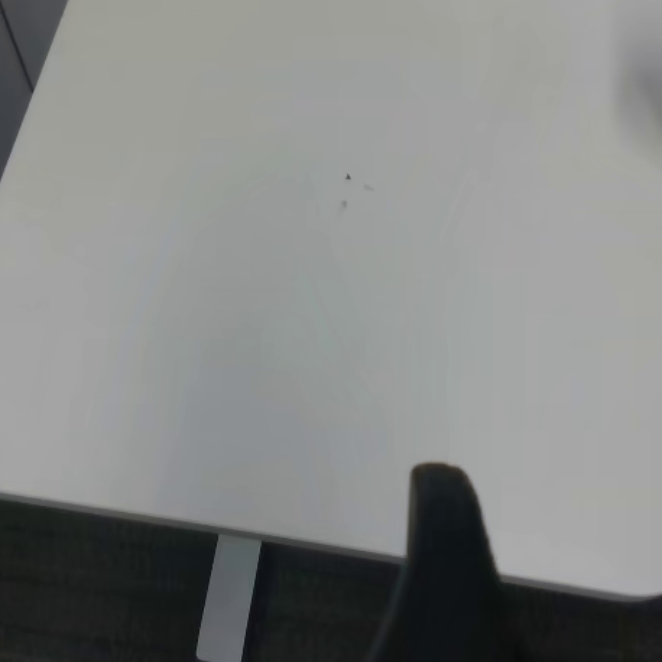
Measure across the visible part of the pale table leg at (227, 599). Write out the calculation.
Physical span: about 5.8 cm
Edges: (207, 596), (249, 603)
Apparent span = sqrt((249 - 207)^2 + (603 - 596)^2) = 43 px
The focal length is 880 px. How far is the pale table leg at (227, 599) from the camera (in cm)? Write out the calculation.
Distance = focal length * physical span / apparent span = 880 * 5.8 / 43 = 118.7 cm
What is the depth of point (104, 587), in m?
1.22
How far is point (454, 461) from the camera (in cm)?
48.5
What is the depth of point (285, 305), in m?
0.53
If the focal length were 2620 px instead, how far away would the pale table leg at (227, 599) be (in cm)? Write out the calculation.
Distance = focal length * physical span / apparent span = 2620 * 5.8 / 43 = 353.4 cm
